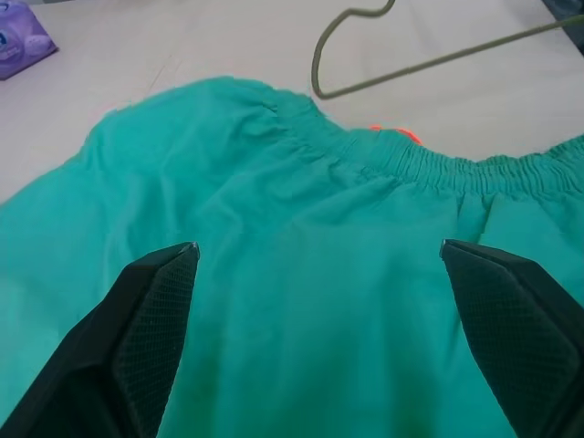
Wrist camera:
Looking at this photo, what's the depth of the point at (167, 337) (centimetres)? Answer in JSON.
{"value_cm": 8.0}
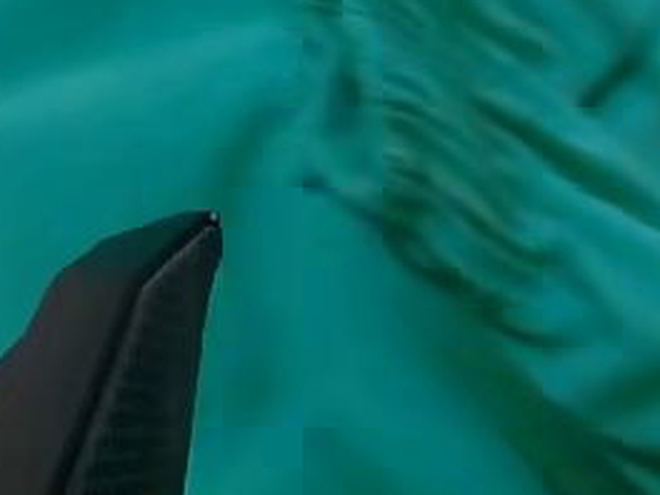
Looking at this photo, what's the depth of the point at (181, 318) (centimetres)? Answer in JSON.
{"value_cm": 9.0}
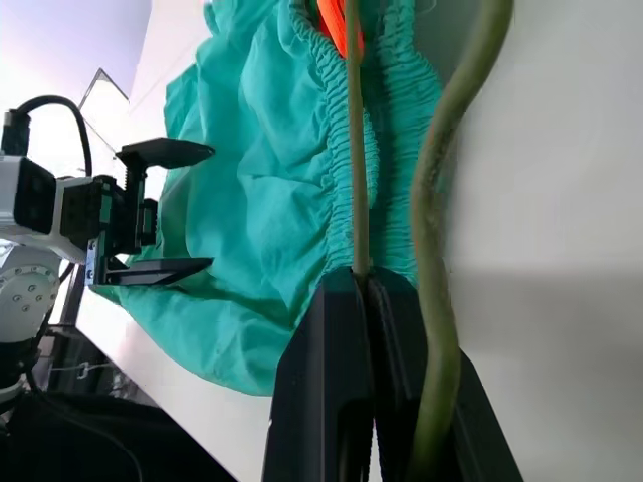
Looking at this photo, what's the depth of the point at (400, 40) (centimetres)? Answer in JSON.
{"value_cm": 14.9}
